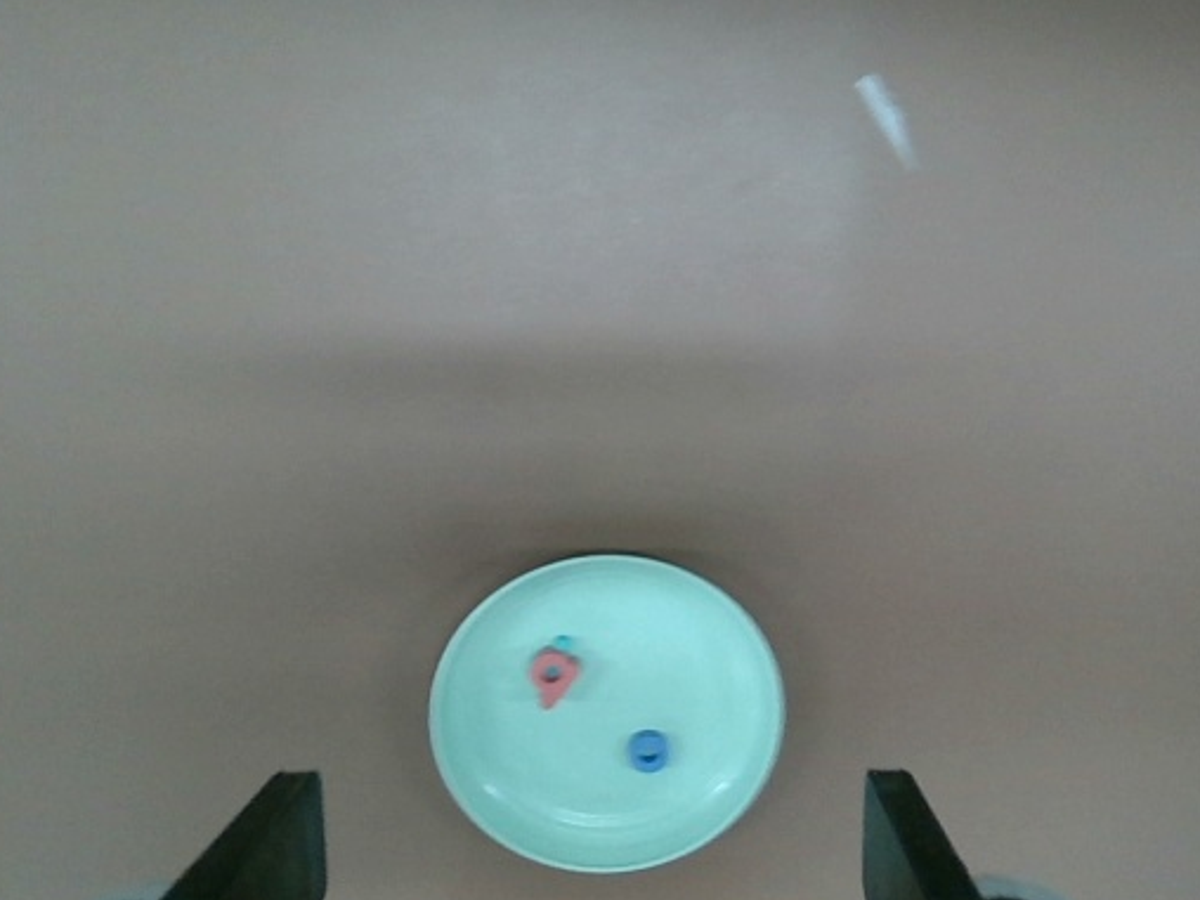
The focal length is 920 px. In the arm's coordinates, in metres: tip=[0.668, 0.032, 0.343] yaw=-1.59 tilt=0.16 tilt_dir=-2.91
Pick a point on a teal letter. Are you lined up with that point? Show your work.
Teal letter: pixel (563, 641)
Going straight down, the gripper lands at: (610, 404)
Error right in the image ~ -0.030 m
Error up in the image ~ -0.137 m
Image right, in the arm's axes = (cos(yaw), sin(yaw)) = (cos(-1.59), sin(-1.59)) = (-0.019, -1.000)
Image up, in the arm's axes = (-sin(yaw), cos(yaw)) = (1.000, -0.019)
Move = error right * image right + error up * image up = -0.030 * (-0.019, -1.000) + (-0.137) * (1.000, -0.019) = (-0.136, 0.033) m
New position = tip + move = (0.668, 0.032) + (-0.136, 0.033) = (0.532, 0.065) m
Length of the move = sqrt((-0.136)**2 + 0.033**2) = 0.140 m
Lined up (within 0.02 m)? 0.140 >= 0.02, so no
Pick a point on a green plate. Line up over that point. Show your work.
Green plate: pixel (695, 660)
Going straight down, the gripper lands at: (610, 404)
Error right in the image ~ 0.047 m
Error up in the image ~ -0.153 m
Image right, in the arm's axes = (cos(yaw), sin(yaw)) = (cos(-1.59), sin(-1.59)) = (-0.019, -1.000)
Image up, in the arm's axes = (-sin(yaw), cos(yaw)) = (1.000, -0.019)
Move = error right * image right + error up * image up = 0.047 * (-0.019, -1.000) + (-0.153) * (1.000, -0.019) = (-0.154, -0.044) m
New position = tip + move = (0.668, 0.032) + (-0.154, -0.044) = (0.514, -0.012) m
Length of the move = sqrt((-0.154)**2 + (-0.044)**2) = 0.160 m
Lined up before the move (within 0.02 m)? 0.160 >= 0.02, so no
